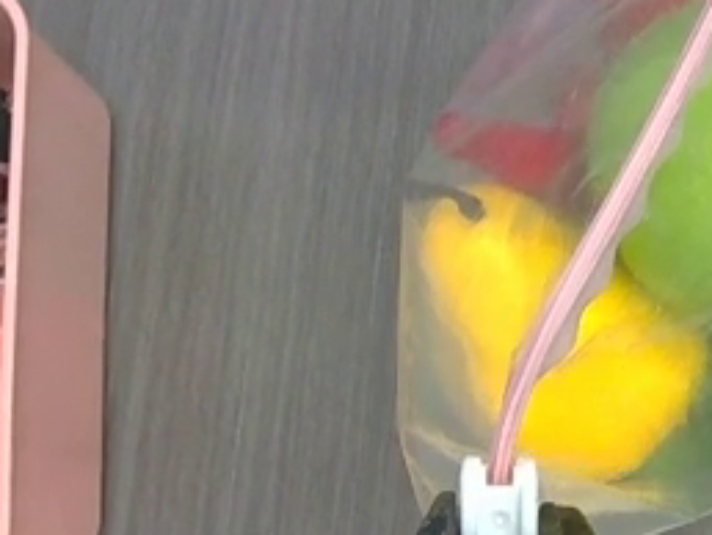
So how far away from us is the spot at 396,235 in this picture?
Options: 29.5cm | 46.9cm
46.9cm
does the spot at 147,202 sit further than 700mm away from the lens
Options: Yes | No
No
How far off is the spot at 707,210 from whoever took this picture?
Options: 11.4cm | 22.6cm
22.6cm
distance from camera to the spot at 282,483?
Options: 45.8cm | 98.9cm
45.8cm
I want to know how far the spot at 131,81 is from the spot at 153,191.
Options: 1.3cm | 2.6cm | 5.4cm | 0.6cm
5.4cm
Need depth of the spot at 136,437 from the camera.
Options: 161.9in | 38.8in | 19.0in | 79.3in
19.0in
